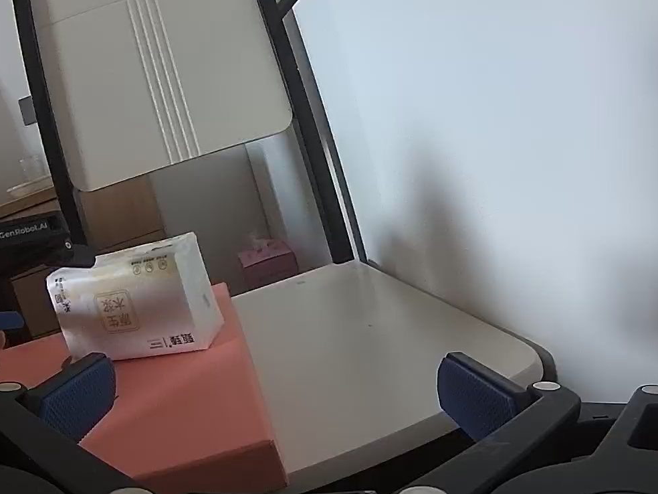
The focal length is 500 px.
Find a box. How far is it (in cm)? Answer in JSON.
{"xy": [146, 300], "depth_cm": 37.1}
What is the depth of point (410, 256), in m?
0.471
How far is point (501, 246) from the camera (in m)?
0.317
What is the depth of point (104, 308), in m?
0.381
